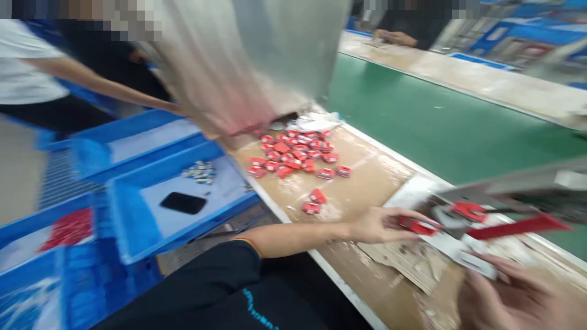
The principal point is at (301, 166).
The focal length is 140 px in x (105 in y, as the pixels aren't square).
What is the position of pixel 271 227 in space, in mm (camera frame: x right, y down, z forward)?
(-60, 164, 289)

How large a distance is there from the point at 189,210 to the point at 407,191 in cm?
76.7

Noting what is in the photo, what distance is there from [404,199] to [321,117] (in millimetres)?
419

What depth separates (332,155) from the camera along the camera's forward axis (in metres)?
0.418

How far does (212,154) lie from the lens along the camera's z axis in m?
0.684

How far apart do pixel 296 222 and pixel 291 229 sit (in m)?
0.068

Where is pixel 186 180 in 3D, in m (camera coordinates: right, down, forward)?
(-0.525, 0.090, 0.651)

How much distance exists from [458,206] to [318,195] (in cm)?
27.1

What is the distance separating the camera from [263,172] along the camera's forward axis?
0.414 metres

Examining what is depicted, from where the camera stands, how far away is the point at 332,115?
52.0cm

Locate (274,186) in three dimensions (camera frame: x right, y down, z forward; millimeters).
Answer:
(-76, 79, 408)

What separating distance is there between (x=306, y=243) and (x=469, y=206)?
323 millimetres

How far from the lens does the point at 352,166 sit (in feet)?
1.414

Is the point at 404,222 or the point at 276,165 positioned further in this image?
the point at 276,165

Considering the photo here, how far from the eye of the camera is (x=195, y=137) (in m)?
0.646

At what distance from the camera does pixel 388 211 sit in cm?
25.0

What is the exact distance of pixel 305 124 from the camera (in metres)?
0.470

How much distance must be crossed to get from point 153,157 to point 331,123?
0.756m

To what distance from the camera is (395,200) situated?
355 mm
